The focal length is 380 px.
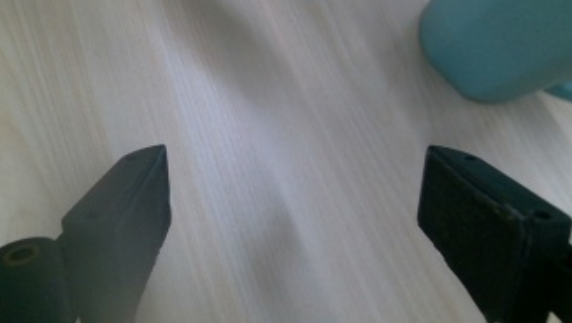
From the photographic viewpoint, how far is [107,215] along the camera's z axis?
6.6 centimetres

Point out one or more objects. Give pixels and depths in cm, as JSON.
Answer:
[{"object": "mug", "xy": [530, 14], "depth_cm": 14.8}]

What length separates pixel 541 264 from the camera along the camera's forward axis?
71 mm

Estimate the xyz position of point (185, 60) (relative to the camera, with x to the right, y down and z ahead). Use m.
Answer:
(-0.047, -0.047, 0.171)

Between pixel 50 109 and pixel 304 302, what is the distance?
0.131m

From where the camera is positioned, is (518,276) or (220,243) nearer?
(518,276)

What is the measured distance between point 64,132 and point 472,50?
0.602 feet

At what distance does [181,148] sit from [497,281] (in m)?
0.123

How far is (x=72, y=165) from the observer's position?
147 mm

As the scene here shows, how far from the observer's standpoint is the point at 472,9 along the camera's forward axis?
0.169 meters

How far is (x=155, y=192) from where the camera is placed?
3.46 inches

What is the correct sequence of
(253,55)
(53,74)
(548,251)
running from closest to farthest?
(548,251), (53,74), (253,55)

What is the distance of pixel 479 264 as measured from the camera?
8.2 centimetres

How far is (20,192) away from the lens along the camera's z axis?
139 millimetres

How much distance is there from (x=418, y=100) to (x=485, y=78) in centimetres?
3.1

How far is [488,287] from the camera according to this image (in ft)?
0.263

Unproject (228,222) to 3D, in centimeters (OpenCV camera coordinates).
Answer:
(-2.4, 2.5, 15.9)

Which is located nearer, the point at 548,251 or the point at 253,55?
the point at 548,251
